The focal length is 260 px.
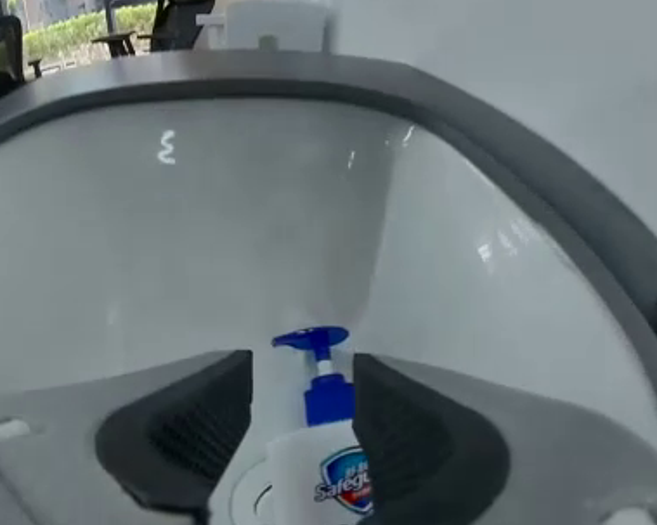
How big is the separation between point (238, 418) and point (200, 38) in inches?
76.74

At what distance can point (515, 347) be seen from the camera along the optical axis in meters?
0.095

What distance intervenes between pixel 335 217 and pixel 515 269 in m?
0.113

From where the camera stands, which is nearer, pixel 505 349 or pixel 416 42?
pixel 505 349

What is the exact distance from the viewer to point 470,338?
0.115m

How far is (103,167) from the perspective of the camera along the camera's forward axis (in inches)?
5.10

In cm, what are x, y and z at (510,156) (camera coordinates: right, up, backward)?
(9.7, 5.2, -11.7)

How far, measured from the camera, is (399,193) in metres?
0.169

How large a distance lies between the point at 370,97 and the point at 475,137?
79mm

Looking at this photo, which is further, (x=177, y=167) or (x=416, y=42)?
(x=416, y=42)

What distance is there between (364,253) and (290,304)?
61mm

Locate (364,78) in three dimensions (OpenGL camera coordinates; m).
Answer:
(0.033, 0.150, -0.184)

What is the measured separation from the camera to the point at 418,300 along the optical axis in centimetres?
14.9

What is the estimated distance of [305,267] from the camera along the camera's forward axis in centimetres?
17.6

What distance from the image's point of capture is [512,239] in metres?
0.102

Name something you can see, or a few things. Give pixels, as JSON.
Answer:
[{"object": "bottle", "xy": [328, 489]}]

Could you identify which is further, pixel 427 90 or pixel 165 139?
pixel 427 90

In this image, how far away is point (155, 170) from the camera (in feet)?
0.470
